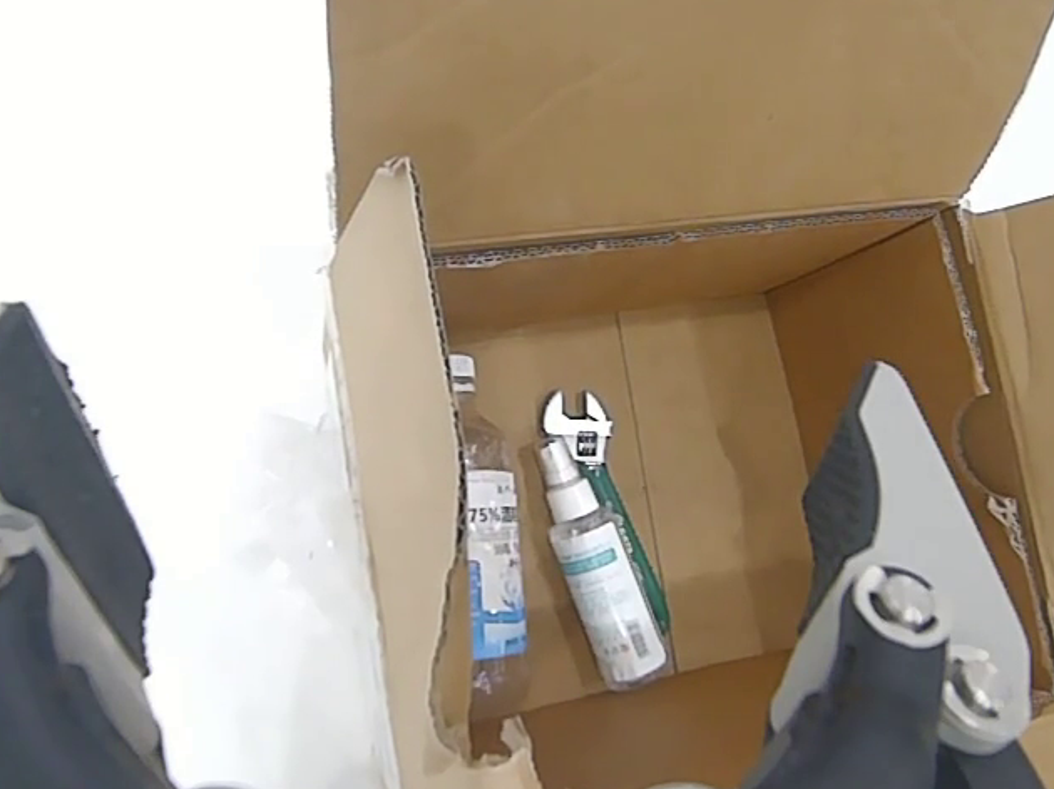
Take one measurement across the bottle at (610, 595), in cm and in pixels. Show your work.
Actual size ≈ 14.2 cm
Edges: (549, 440), (645, 681)
Size in pixels = sqrt((645 - 549)^2 + (681 - 440)^2) = 259 px
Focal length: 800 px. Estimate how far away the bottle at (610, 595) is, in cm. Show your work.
Distance from the camera = focal length * actual size / size in pixels = 800 * 14.2 / 259 = 43.9 cm
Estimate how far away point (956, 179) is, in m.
0.371
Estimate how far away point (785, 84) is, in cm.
30.8
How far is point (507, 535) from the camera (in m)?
0.414
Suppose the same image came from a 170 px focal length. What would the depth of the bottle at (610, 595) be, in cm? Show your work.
Distance from the camera = focal length * actual size / size in pixels = 170 * 14.2 / 259 = 9.3 cm
